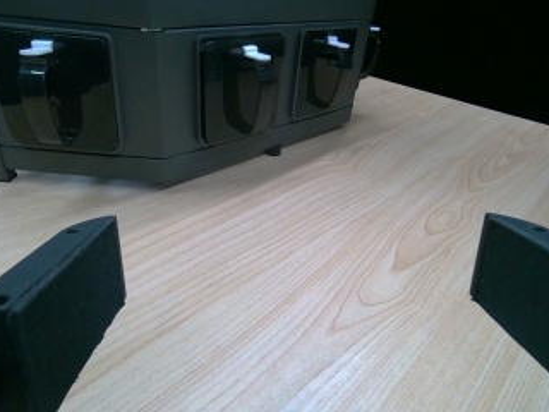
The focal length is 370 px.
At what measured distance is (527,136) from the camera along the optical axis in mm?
500

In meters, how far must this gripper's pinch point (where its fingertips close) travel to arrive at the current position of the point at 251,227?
0.157

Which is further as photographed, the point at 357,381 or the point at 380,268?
the point at 380,268

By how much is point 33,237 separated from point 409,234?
0.856ft

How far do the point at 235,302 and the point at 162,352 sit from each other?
1.89 inches

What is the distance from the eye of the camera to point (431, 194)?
1.108ft

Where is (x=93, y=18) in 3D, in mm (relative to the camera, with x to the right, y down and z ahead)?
(-112, -116, 225)

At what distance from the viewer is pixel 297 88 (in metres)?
0.348

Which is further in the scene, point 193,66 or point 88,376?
point 193,66

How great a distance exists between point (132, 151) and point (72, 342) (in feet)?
0.748

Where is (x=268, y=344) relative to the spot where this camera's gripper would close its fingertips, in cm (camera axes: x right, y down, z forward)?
(-0.8, 6.2, 7.3)

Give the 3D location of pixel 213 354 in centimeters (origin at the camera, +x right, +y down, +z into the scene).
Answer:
(-3.0, 7.2, 17.8)

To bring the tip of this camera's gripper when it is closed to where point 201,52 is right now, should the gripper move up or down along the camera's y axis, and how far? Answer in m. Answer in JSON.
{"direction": "up", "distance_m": 0.114}

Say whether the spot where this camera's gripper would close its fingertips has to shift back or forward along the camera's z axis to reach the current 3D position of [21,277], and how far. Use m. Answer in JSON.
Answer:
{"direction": "back", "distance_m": 0.052}

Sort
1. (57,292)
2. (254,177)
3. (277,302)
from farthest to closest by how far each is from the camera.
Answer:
(254,177) > (277,302) > (57,292)

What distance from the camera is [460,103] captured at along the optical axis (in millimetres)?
612

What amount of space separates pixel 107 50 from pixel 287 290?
0.618ft

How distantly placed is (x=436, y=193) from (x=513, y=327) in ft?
0.885

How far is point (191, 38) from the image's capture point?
24.8 cm

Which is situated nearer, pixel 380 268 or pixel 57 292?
pixel 57 292

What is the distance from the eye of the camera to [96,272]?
0.079 metres

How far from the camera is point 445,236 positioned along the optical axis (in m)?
0.284

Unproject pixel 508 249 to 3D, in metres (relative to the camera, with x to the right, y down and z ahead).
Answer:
(0.055, 0.010, 0.090)

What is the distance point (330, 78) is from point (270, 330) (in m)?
0.258

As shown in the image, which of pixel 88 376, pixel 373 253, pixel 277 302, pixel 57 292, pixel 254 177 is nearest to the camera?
pixel 57 292

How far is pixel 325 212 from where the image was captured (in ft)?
0.968

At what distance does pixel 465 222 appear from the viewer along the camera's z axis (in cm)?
30.3
